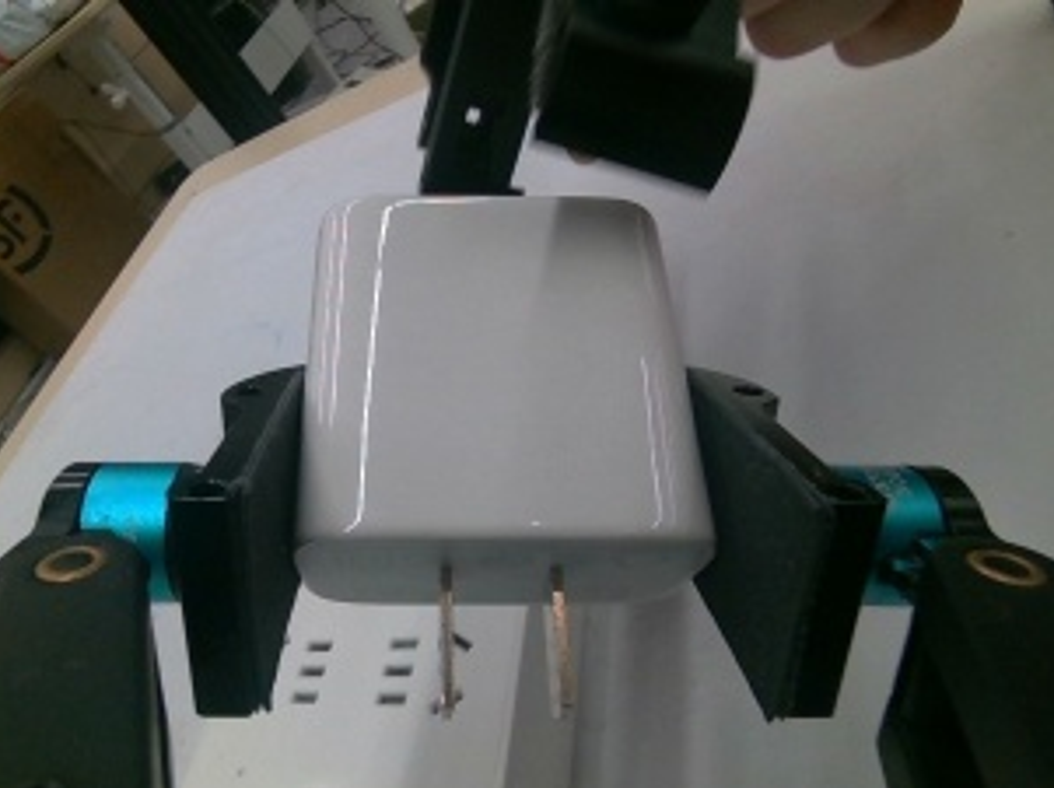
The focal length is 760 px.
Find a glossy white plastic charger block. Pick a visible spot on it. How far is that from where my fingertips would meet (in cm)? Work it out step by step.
Where the fingertips would meet: at (488, 470), depth: about 11.4 cm
Glossy white plastic charger block: at (498, 457), depth: about 8.8 cm
Ahead = object depth - fingertip depth = 8.8 - 11.4 = -2.6 cm
Right of the fingertips: about -0.1 cm
Down from the fingertips: about -0.3 cm
Straight-line distance = sqrt(ahead^2 + right^2 + down^2) = sqrt((-2.6)^2 + (-0.1)^2 + (-0.3)^2) = 2.6 cm
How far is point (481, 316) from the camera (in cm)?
9.7
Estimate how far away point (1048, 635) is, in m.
0.059
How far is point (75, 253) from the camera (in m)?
2.407
